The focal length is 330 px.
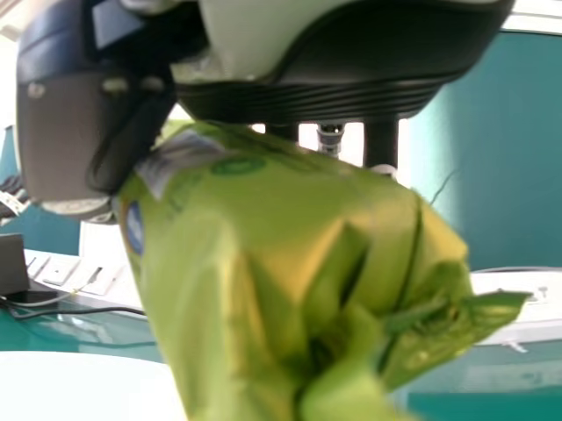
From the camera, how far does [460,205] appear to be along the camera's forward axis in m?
0.51

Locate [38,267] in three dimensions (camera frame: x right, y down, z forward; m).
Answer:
(-0.674, 0.145, 0.690)

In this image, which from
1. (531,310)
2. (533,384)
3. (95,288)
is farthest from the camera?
(95,288)

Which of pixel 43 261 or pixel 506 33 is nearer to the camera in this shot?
pixel 506 33

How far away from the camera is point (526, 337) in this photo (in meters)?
0.36

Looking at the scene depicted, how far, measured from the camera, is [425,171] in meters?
0.54

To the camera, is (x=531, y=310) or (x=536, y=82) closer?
(x=531, y=310)

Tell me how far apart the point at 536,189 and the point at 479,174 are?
10.3 centimetres

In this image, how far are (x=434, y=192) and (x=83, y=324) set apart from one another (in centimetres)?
61.1

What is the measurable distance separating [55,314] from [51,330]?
0.08 m

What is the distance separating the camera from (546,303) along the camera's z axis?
38.6cm

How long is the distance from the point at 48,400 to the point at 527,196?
682 millimetres

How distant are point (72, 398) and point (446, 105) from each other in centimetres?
65.7

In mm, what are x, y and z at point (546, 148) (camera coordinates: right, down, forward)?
(427, -108, 475)

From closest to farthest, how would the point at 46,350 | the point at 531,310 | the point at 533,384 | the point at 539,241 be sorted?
the point at 533,384 → the point at 46,350 → the point at 531,310 → the point at 539,241

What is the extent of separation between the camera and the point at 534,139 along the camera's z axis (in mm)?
483

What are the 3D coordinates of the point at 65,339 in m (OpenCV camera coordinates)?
(-0.330, 0.182, 0.377)

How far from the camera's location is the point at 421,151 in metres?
0.54

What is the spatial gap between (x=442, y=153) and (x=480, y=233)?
15.0cm

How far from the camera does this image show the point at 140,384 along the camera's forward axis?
233 millimetres

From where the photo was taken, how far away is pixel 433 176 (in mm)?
530

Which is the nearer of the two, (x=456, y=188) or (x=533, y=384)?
(x=533, y=384)

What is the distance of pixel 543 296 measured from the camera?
39.5 centimetres
